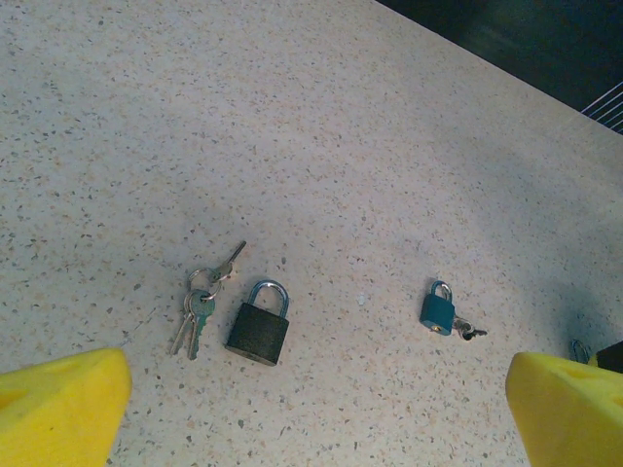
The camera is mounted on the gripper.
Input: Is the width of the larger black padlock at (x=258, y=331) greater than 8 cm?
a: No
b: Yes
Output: a: No
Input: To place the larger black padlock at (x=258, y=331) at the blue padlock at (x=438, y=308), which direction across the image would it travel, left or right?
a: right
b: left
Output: a: right
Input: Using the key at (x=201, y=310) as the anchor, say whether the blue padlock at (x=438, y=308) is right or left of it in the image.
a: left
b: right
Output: b: right
